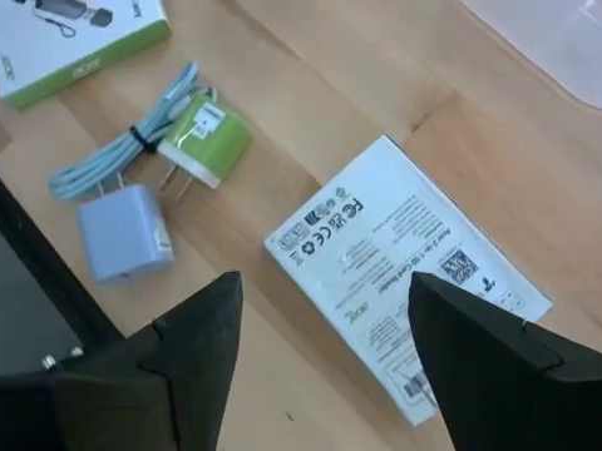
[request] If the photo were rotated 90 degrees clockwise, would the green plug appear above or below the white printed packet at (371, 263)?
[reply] Above
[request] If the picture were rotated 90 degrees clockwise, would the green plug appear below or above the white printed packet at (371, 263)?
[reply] Above
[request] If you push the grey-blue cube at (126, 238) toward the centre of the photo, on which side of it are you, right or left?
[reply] Left
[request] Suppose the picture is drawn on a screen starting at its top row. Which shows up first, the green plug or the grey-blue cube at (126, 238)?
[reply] The green plug
